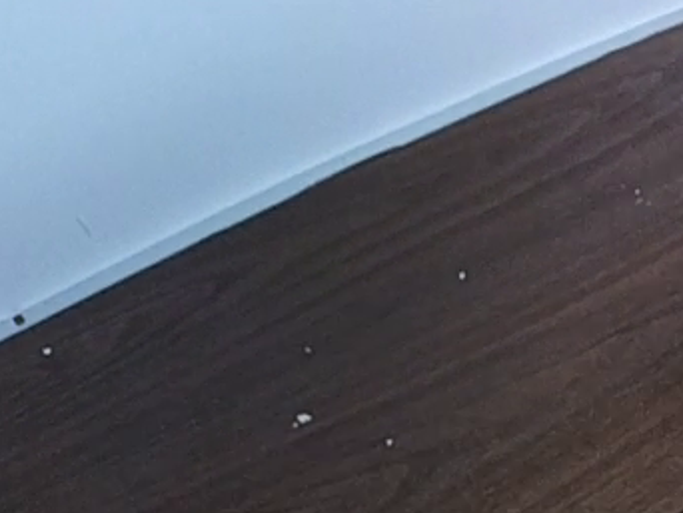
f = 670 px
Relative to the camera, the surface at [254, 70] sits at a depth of 46.6 centimeters.
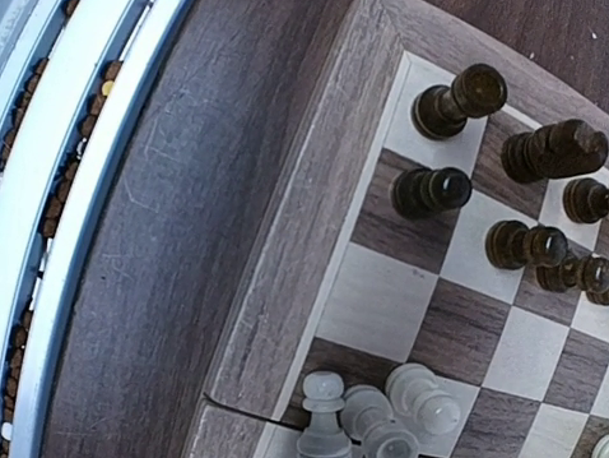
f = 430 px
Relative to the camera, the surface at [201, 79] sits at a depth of 14.3 centimeters.
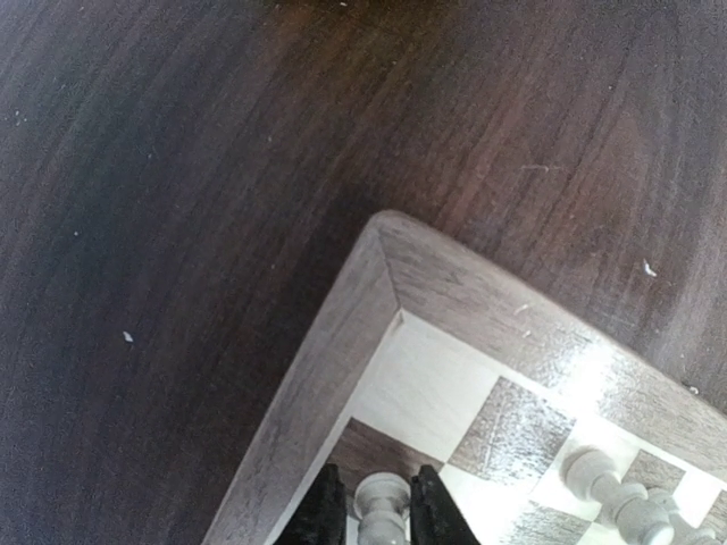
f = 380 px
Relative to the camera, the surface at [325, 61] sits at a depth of 12.8 centimeters.
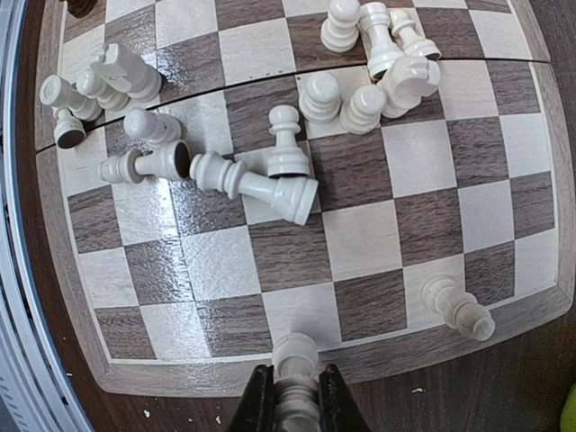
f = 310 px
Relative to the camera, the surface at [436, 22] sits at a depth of 11.3 centimeters.
